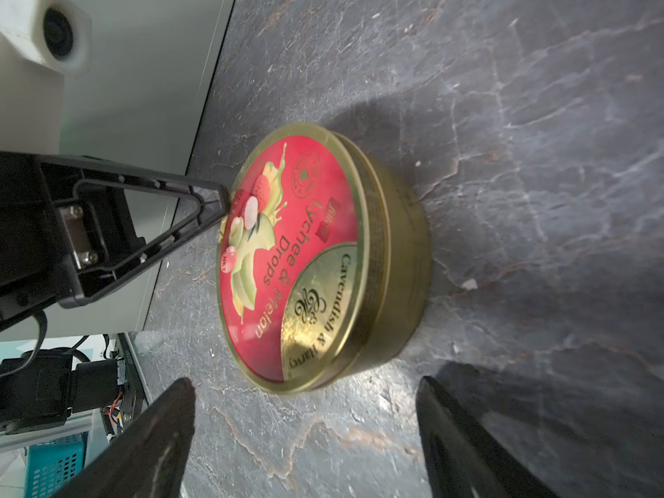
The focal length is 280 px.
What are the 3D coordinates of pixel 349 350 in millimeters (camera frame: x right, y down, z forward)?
(5, 27, 83)

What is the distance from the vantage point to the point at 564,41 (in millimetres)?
87

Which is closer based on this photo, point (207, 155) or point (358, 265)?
point (358, 265)

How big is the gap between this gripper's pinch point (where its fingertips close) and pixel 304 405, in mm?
59

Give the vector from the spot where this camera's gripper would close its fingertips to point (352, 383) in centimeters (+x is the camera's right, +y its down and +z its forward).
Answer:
(1.9, 0.9, 3.2)

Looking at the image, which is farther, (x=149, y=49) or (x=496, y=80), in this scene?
(x=149, y=49)

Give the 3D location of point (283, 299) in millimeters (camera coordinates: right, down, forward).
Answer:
(-18, 17, 102)

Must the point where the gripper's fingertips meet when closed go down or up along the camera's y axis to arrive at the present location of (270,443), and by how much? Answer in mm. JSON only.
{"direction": "down", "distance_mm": 59}

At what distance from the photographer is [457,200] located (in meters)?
0.103

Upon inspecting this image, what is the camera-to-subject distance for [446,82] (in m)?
0.110

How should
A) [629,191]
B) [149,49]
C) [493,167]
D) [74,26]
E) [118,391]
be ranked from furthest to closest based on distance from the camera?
1. [118,391]
2. [149,49]
3. [74,26]
4. [493,167]
5. [629,191]

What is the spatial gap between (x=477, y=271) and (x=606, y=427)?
0.044 m

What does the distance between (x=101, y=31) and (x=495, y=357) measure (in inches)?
13.62

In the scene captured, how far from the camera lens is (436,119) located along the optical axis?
0.364ft

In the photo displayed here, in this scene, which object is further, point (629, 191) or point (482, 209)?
point (482, 209)

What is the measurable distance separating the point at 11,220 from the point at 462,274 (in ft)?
0.570

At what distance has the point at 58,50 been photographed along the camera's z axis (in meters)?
0.117

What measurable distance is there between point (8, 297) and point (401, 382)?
16.0 centimetres

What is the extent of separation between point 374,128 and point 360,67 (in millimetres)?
35

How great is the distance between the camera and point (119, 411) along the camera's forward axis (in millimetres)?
400

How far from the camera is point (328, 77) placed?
6.14 inches

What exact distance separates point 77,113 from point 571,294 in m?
0.358

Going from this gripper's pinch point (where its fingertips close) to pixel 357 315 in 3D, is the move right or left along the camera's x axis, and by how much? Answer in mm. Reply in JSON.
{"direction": "right", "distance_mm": 17}

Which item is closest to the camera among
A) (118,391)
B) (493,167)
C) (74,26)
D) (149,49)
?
(493,167)

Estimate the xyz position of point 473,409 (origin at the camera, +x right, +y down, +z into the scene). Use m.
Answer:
(0.044, 0.047, 0.095)

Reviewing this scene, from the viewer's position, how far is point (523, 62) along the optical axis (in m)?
0.093

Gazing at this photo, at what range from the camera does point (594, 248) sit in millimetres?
80
